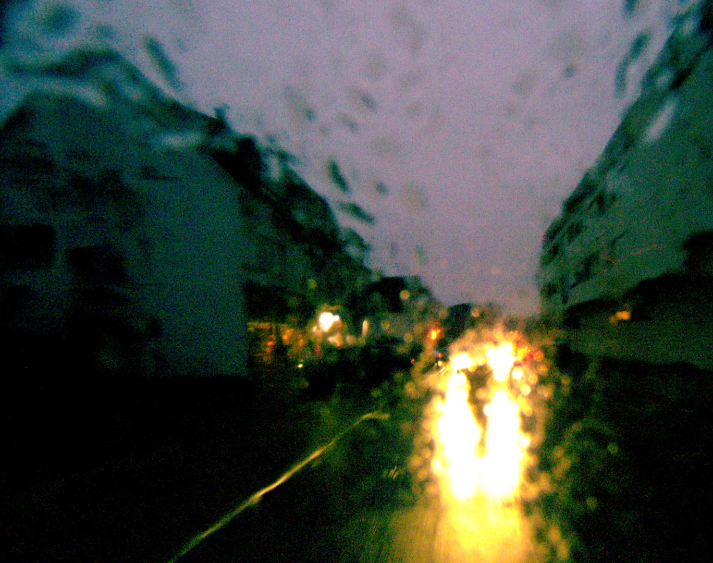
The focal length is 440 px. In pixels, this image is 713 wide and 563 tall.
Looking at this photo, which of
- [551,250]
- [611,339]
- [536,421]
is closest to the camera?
[536,421]

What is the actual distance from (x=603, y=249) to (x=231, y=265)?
17.0 meters

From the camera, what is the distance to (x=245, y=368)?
1660 cm

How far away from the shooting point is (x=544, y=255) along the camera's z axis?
43.7 metres

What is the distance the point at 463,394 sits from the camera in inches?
590

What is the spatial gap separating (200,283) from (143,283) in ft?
6.56

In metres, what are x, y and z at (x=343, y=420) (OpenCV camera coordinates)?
(-0.28, 3.11, 9.87)

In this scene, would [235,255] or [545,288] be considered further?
[545,288]

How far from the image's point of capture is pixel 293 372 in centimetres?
2182

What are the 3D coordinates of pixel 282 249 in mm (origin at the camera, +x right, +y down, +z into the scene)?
(-2964, -1308, 20640)

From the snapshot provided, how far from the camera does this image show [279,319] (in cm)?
1956

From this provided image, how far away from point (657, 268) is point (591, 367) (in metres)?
12.8

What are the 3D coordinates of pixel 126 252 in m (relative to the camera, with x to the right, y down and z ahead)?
(-7.68, -0.82, 17.91)

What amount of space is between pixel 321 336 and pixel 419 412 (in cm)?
1506

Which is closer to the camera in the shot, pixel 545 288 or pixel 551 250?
pixel 551 250

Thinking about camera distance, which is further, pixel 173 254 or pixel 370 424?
pixel 173 254

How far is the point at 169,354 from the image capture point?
1715 cm

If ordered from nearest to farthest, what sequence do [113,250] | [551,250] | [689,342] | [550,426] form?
[550,426] < [689,342] < [113,250] < [551,250]

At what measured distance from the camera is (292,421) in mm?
9862

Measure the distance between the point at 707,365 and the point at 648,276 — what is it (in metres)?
4.26

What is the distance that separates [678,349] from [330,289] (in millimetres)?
18456

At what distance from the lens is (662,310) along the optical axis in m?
15.0

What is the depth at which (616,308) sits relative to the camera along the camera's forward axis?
67.0ft
